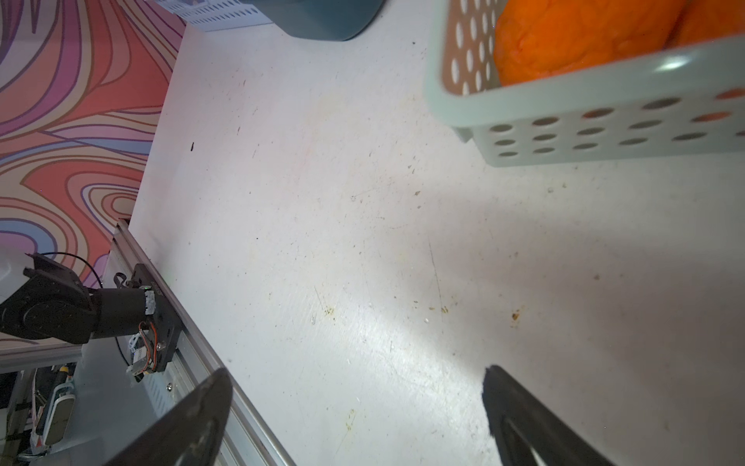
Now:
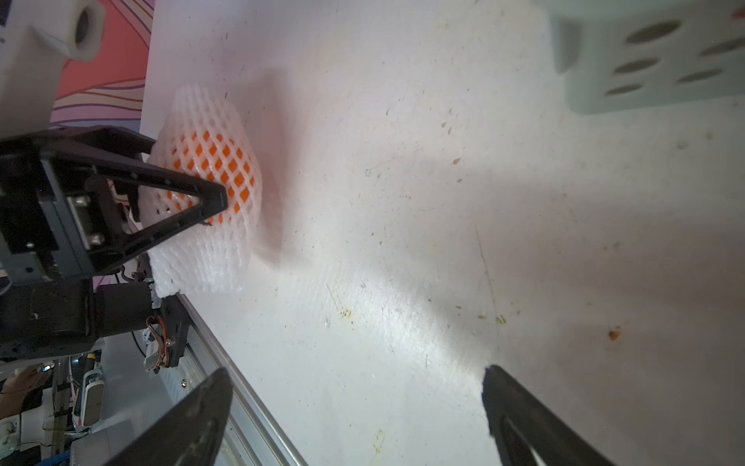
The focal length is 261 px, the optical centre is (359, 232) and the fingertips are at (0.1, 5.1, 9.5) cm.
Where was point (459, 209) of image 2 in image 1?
[418, 228]
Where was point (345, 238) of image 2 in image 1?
[332, 249]
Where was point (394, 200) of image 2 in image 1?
[372, 220]
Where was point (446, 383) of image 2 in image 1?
[405, 363]
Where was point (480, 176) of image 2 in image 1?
[433, 204]
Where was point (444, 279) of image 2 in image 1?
[406, 280]
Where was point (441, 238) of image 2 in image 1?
[405, 249]
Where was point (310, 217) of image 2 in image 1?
[305, 232]
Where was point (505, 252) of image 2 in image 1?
[448, 259]
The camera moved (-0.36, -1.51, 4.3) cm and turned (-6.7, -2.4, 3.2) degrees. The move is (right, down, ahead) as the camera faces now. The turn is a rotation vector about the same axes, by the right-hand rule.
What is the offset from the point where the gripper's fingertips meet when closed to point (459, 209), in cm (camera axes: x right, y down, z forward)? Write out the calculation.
In image 1: (418, 228)
Lens distortion: small
Without the rotation = (418, 228) rotated by (6.7, 2.4, -3.2) degrees = (429, 193)
Disparity in x = 429 - 459 = -30 px
Pixels from centre = 429 - 359 = 70 px
Depth = (focal length × move right - pixels from centre × move ahead) / disparity = (261 × (-0.36) - 70 × 4.3) / (-30) = (-93.96 - 301) / (-30) = -394.96 / (-30) = 13.2 cm
Right of the camera = (x - centre x) × depth / focal length = (459 - 359) × 13.2 / 261 = 5.1 cm
Down from the camera = (y - centre y) × depth / focal length = (209 - 232) × 13.2 / 261 = -1.2 cm
Offset = (right, down, depth) - fingertips = (5.1, -1.2, 13.2) - (0.1, 5.1, 9.5) = (5.0, -6.3, 3.7) cm
Between the fingers? no
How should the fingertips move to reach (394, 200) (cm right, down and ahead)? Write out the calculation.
In image 1: (372, 220)
Lens distortion: small
Without the rotation = (372, 220) rotated by (6.7, 2.4, -3.2) degrees = (382, 188)
Disparity in x = 382 - 394 = -12 px
Pixels from centre = 382 - 359 = 23 px
Depth = (focal length × move right - pixels from centre × move ahead) / disparity = (261 × (-0.36) - 23 × 4.3) / (-12) = (-93.96 - 98.9) / (-12) = -192.86 / (-12) = 16.1 cm
Right of the camera ≈ 2.2 cm
Down from the camera ≈ -1.8 cm
Offset = (right, down, depth) - fingertips = (2.2, -1.8, 16.1) - (0.1, 5.1, 9.5) = (2.1, -6.9, 6.6) cm
Between the fingers? no
